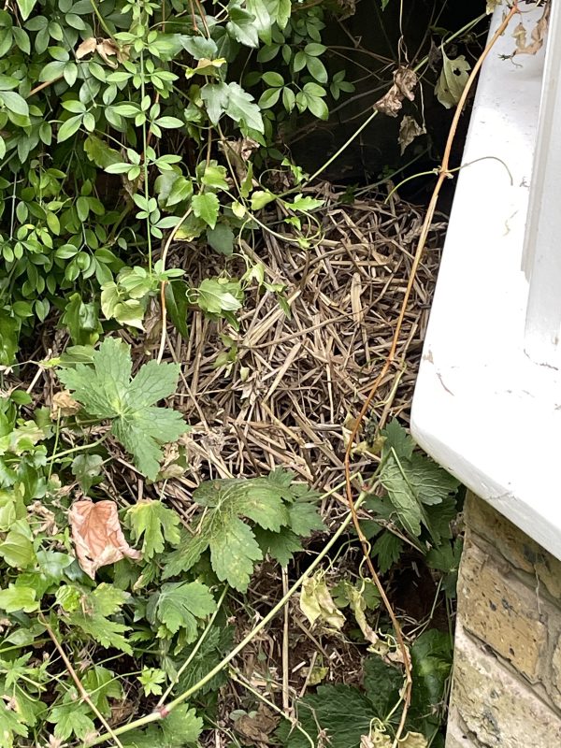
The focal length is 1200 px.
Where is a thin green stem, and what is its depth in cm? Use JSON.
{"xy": [194, 648], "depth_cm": 104.9}
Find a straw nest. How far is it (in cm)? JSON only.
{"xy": [307, 344], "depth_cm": 118.2}
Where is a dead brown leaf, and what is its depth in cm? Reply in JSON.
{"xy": [98, 535], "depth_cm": 103.9}
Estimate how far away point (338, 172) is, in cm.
130.1
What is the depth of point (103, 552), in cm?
103.2
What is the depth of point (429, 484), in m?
1.038
